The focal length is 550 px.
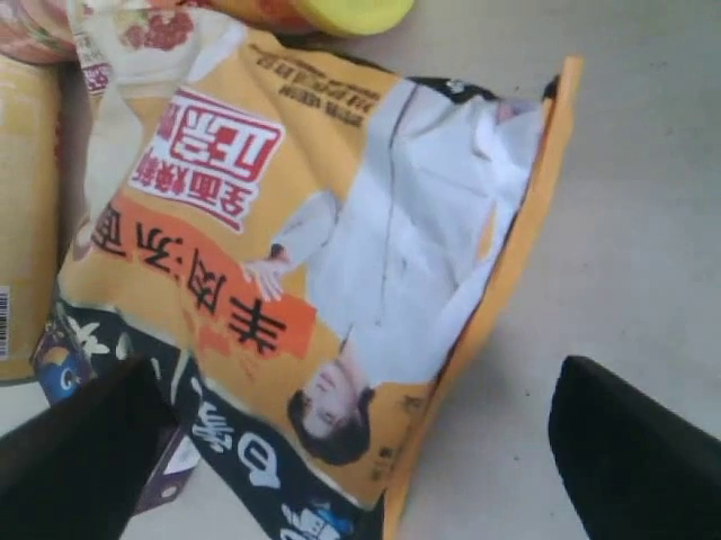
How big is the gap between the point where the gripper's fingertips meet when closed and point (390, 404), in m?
0.009

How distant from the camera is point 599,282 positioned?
0.445 ft

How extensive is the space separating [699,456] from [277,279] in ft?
0.28

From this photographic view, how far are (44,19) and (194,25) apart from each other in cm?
12.1

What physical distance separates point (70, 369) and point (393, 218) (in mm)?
177

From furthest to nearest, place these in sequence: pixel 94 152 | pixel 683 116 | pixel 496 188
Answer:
pixel 94 152 > pixel 683 116 > pixel 496 188

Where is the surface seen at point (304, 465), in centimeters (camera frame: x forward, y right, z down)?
(13.9, -1.4, 5.5)

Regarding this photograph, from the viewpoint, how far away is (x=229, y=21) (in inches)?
5.08

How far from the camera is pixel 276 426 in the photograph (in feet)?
0.47

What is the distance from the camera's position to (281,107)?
0.386 feet

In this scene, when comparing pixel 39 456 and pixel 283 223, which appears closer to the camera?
pixel 39 456

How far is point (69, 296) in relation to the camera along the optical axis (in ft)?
0.58

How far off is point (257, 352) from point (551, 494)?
0.08 meters

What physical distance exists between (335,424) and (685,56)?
117mm

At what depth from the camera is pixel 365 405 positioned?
12.6cm

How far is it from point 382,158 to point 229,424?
91mm

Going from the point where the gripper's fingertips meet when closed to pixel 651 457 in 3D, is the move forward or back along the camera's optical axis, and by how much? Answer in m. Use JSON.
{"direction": "back", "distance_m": 0.034}

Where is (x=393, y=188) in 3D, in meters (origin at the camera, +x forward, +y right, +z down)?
(0.109, 0.007, -0.012)

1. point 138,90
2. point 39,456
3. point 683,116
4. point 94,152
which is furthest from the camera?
point 94,152

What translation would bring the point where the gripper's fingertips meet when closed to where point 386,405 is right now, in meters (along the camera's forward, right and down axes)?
(0.003, 0.007, 0.003)

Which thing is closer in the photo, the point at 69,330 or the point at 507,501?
the point at 507,501

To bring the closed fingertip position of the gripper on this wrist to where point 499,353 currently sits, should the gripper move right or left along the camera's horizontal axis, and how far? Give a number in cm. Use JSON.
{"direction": "right", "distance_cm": 3.8}

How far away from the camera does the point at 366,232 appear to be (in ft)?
0.37

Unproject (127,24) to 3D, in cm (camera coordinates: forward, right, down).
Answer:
(14.4, -5.9, -5.7)

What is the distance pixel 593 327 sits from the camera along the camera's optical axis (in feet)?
0.45

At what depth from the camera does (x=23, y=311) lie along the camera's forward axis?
274mm

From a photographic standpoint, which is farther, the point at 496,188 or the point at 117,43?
the point at 117,43
